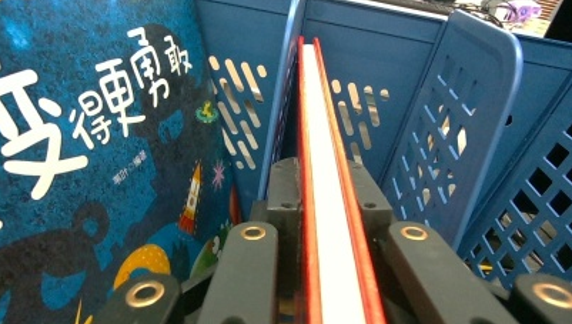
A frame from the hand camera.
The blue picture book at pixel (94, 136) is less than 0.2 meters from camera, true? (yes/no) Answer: yes
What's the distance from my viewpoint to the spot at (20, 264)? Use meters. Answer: Its depth is about 0.088 meters.
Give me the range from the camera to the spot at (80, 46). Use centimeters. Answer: It's roughly 10.6 centimeters from the lens.
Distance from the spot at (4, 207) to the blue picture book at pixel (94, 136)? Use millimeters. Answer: The distance is about 37 millimeters.
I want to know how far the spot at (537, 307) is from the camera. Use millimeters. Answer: Estimated at 52 millimeters.
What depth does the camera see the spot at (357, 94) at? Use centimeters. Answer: Estimated at 20.4 centimeters.
